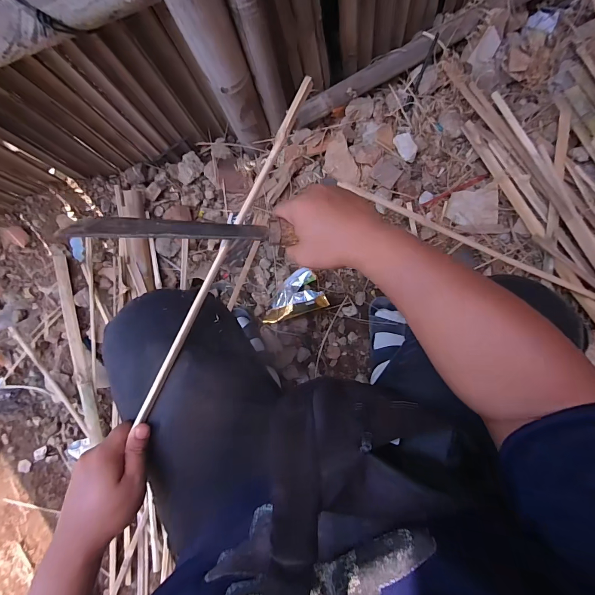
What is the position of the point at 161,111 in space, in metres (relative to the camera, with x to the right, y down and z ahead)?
(-0.273, -0.374, 0.662)

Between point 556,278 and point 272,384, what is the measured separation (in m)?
0.641

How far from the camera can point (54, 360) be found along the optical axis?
2.578ft

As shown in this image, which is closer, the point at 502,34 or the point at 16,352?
the point at 502,34

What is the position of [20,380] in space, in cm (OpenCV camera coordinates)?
(-67.1, 20.1, 79.7)

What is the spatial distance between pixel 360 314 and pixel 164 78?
0.607 m

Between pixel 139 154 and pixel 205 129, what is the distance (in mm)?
159

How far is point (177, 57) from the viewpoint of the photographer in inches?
22.75

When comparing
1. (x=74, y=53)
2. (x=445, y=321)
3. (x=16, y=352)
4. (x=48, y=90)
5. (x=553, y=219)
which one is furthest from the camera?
(x=16, y=352)

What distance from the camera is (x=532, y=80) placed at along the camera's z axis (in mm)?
726

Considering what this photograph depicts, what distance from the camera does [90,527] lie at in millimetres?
312

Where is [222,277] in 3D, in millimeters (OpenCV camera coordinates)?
(-178, -49, 787)

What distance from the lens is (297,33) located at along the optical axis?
0.595 meters

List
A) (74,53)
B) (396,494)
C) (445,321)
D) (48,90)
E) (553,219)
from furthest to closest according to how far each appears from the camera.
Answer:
(553,219), (48,90), (74,53), (445,321), (396,494)

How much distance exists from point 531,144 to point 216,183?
0.661m

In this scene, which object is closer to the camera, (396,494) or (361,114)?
(396,494)

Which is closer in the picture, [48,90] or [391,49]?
[48,90]

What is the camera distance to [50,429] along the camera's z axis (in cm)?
79.3

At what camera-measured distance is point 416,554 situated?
0.756ft

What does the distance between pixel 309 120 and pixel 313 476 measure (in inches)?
27.03

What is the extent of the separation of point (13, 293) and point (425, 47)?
1.074 meters

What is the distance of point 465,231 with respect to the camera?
0.719 metres

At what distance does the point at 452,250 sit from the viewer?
724 mm
